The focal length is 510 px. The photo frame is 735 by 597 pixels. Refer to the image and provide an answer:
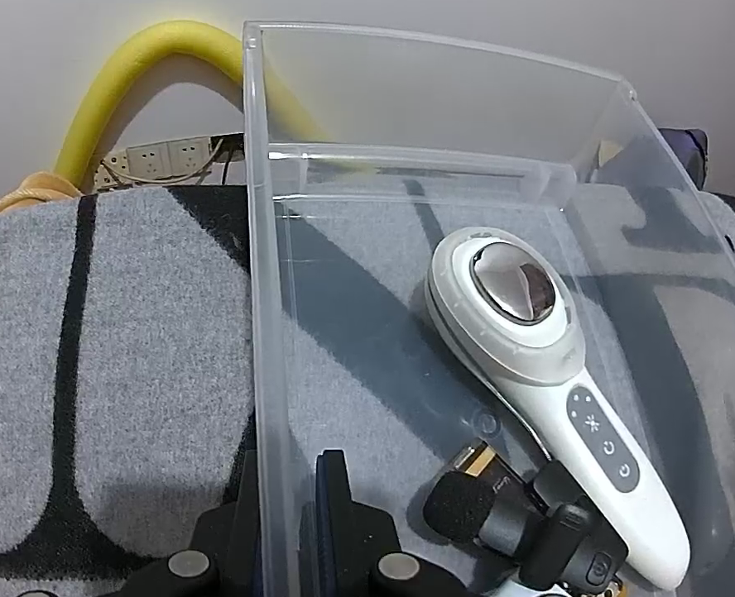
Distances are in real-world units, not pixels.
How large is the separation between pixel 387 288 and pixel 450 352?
3.5cm

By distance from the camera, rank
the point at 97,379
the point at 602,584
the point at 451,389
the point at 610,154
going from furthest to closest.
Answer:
the point at 610,154, the point at 451,389, the point at 97,379, the point at 602,584

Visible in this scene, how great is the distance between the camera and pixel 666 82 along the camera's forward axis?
112.9cm

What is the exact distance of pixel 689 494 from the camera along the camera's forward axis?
0.509 ft

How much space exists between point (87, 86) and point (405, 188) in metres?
0.85

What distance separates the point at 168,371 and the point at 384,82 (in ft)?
0.42

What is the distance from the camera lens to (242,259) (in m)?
0.19

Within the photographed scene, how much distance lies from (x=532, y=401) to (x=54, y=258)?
18.0 centimetres

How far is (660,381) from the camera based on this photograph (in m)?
0.18

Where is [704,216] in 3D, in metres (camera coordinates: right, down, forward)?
(0.126, -0.032, 0.157)

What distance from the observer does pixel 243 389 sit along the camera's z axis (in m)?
0.16

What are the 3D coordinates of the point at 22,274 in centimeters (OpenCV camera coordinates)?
(-13.0, -1.2, 16.2)

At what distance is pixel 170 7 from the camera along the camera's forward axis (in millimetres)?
738

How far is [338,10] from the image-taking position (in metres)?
0.84

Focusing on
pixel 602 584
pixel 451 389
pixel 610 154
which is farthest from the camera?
pixel 610 154

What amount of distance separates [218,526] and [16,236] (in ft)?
0.51

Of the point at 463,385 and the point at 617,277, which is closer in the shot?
the point at 463,385

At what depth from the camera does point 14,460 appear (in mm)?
127

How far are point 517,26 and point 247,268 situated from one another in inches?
40.09

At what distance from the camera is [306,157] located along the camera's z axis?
0.652 ft

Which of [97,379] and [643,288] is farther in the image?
[643,288]

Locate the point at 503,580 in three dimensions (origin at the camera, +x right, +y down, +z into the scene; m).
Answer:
(0.041, 0.078, 0.124)

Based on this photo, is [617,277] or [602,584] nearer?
[602,584]
